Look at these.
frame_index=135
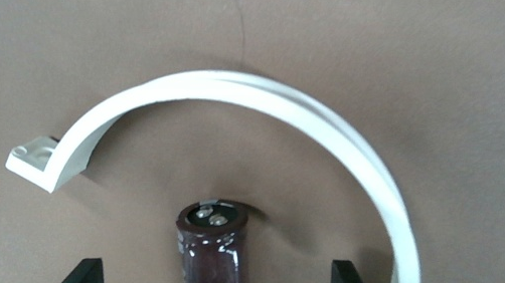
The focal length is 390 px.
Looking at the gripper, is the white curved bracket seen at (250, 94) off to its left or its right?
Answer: Right
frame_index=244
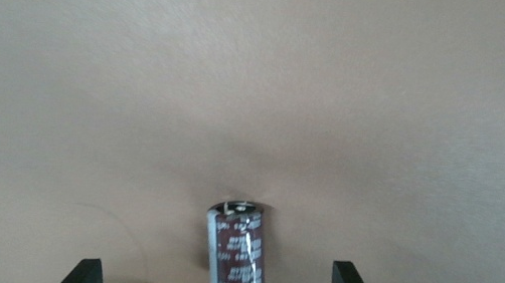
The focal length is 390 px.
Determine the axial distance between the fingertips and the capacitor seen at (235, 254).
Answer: 1.3 inches
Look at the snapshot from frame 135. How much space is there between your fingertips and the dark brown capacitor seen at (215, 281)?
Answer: 0.3 inches
